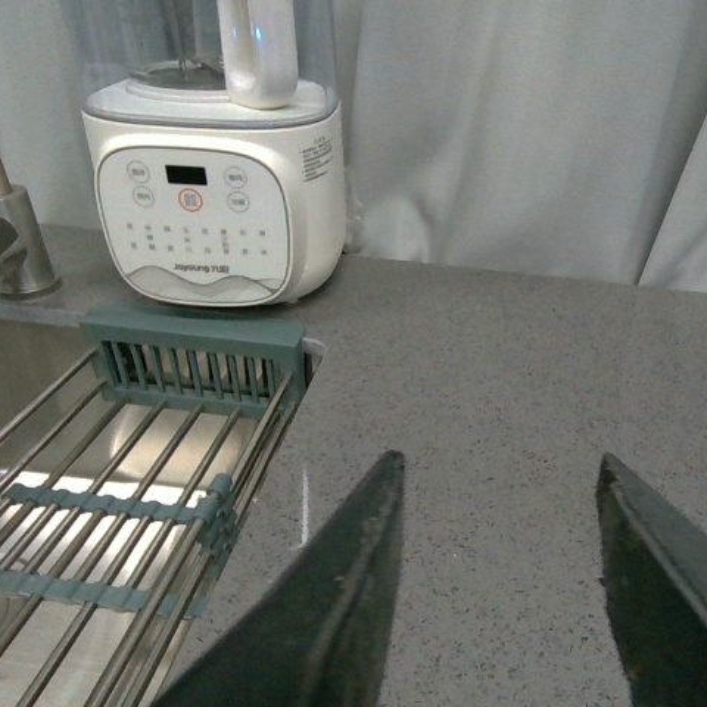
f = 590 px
(1) Tell me the sideways offset of the white blender relative to the end effector. Roughly is fine.
Solution: 7 inches to the left, roughly.
(2) What depth does the camera see the white blender at? Roughly is fine.
Solution: I'd estimate 17 inches.
